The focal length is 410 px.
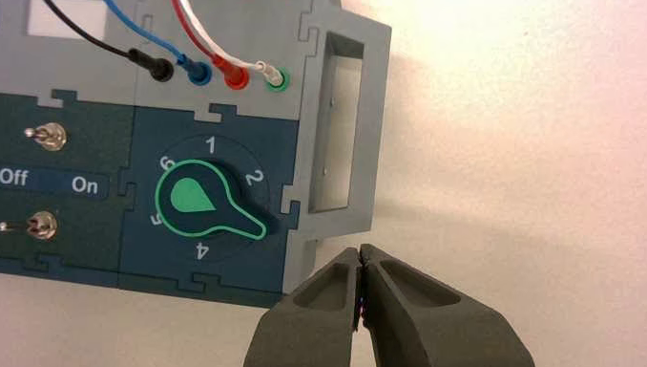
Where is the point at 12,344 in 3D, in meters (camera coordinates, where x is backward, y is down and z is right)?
(-0.340, 0.133, -0.256)

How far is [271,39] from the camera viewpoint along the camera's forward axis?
23.9 cm

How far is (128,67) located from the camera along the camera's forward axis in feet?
0.811

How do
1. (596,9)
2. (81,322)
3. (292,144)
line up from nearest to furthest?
(292,144)
(596,9)
(81,322)

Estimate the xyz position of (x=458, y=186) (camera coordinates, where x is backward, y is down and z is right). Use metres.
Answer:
(-0.293, 0.002, 0.099)

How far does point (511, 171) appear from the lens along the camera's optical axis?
0.289 m

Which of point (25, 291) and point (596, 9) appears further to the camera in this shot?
point (25, 291)

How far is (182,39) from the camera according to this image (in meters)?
0.244

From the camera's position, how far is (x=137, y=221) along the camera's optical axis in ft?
0.805

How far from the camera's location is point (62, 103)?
0.824 ft

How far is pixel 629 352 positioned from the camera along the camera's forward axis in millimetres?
276

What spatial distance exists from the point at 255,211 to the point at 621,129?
0.855ft

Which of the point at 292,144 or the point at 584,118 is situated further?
the point at 584,118

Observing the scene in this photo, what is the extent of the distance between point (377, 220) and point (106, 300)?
22.6 cm

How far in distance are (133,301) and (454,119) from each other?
286 millimetres

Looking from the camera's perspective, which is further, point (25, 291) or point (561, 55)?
point (25, 291)

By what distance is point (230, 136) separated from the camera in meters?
0.241

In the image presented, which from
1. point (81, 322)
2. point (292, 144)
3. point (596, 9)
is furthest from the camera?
point (81, 322)

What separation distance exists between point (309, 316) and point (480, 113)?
25.4cm

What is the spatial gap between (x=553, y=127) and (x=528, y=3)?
0.302 feet

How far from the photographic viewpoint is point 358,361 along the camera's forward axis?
0.298m

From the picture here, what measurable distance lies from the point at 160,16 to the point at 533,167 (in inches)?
10.52

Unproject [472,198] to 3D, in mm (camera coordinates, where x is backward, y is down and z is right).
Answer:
(-291, 11, 109)
